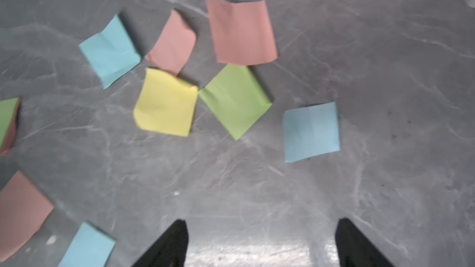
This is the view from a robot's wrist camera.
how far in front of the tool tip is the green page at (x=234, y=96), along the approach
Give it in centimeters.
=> 16.6
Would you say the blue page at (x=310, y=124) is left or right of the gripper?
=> right
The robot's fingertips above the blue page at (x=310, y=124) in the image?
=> no
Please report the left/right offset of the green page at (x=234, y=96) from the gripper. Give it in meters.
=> 0.026 left
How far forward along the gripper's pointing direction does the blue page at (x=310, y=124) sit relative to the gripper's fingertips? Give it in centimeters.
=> 14.1
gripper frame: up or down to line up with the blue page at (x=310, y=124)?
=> down
